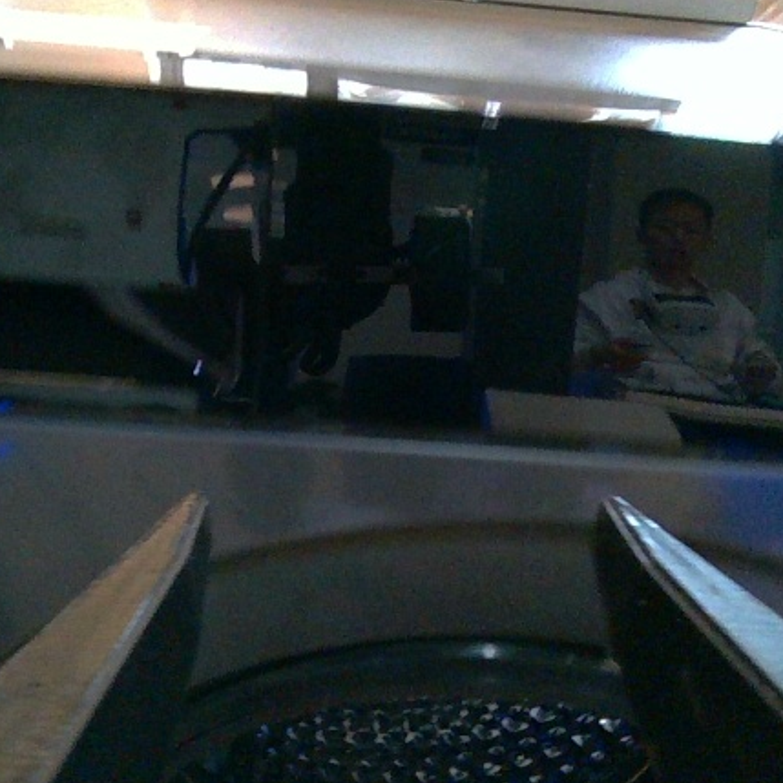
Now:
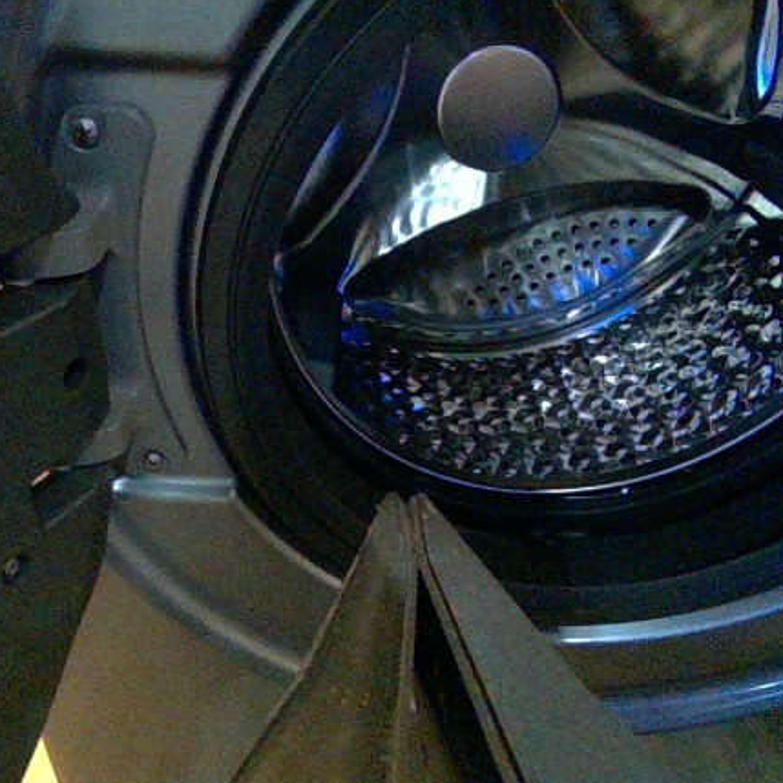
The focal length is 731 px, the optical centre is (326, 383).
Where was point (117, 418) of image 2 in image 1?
out of view
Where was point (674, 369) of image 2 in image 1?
hidden
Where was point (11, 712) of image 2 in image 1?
out of view
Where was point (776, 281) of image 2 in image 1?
hidden
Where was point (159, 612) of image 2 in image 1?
out of view
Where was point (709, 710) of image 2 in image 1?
out of view
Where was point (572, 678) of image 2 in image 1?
on the gripper
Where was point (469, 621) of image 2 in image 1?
on the gripper
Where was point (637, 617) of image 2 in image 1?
out of view
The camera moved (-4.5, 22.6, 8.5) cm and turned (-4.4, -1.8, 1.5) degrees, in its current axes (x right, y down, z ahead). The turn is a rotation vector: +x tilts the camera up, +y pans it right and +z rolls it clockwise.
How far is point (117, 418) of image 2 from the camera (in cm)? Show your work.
Same point in image 1: out of view, so can't triangulate
Depth by eye ≈ 29.4 cm
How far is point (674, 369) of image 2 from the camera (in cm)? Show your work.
Same point in image 1: hidden, so can't triangulate
Depth by eye ≈ 67.2 cm
